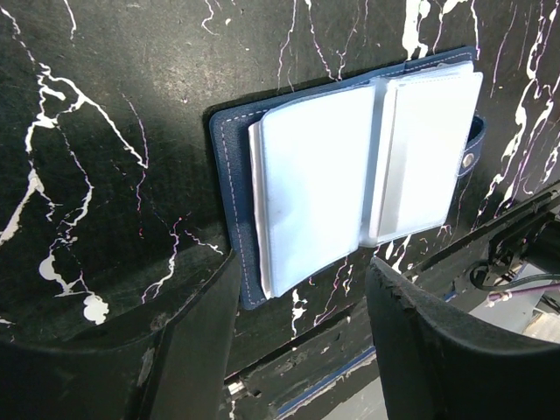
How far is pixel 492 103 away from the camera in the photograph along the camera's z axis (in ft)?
0.81

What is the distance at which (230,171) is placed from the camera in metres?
0.15

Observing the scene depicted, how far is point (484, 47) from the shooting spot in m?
0.21

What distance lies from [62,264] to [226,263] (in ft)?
0.18

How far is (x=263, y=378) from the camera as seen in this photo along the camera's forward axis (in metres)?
0.25

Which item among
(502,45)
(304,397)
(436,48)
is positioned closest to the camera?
(436,48)

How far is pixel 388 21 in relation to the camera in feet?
0.54

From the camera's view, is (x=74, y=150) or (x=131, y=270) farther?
(x=131, y=270)

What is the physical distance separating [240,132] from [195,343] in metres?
0.08

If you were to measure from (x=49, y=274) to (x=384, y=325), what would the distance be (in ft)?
0.37

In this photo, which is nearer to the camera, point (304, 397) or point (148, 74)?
point (148, 74)

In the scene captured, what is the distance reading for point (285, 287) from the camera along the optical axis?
192 mm

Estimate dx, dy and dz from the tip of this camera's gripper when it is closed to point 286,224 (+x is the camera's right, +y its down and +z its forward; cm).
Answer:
(-0.5, -1.3, 2.2)

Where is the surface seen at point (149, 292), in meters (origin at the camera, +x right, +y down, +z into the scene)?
(-0.054, 0.035, 0.161)

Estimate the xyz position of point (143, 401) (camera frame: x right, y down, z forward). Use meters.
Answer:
(-0.023, 0.033, 0.066)

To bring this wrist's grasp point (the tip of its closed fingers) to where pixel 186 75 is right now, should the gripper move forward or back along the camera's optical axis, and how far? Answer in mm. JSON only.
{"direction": "back", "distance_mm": 22}

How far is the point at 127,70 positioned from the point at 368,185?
12.4 centimetres

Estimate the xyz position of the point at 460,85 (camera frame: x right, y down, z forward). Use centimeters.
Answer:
(9.0, -6.2, 18.2)

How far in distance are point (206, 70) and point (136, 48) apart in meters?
0.02

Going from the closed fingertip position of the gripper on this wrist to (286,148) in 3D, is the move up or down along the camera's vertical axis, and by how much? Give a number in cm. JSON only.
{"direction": "up", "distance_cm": 4.4}

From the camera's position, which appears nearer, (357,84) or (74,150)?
(74,150)

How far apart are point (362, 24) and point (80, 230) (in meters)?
0.14

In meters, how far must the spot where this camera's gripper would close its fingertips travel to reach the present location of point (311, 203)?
0.04

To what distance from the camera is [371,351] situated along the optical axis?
325 millimetres

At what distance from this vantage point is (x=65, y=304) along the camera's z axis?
14.2 centimetres

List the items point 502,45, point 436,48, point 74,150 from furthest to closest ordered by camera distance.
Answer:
1. point 502,45
2. point 436,48
3. point 74,150

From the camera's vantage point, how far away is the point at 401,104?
0.17m
